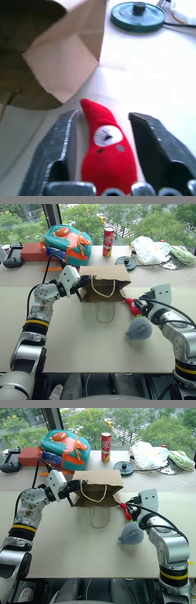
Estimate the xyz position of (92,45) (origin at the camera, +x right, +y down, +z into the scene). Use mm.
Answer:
(-7, -72, 221)

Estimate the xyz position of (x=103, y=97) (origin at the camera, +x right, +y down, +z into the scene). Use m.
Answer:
(0.007, 0.000, 0.222)

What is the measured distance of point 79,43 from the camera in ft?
0.635

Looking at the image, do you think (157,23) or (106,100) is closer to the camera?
(106,100)

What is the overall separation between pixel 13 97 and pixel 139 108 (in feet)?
0.545

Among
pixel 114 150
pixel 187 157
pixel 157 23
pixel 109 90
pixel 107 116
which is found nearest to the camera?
pixel 187 157

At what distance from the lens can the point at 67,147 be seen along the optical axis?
0.202 feet

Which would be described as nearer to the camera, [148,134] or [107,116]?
[148,134]

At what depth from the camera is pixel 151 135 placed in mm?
71

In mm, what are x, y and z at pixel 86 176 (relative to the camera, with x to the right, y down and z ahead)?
(-9, 66, 134)

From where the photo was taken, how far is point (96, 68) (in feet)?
0.851

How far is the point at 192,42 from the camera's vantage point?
323 millimetres

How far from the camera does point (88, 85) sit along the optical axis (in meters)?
0.234

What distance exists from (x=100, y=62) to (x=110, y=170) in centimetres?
18.2

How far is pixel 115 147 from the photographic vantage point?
143mm

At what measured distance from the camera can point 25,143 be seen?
6.83 inches

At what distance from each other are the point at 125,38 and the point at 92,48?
12.8cm

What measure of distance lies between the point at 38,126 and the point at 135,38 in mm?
251

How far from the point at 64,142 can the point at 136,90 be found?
18.7cm

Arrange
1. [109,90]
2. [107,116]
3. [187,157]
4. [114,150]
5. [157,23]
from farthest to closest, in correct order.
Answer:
[157,23]
[109,90]
[107,116]
[114,150]
[187,157]

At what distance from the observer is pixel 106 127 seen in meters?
0.162

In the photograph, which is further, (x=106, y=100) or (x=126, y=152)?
(x=106, y=100)

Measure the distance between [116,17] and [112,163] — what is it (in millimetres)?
312
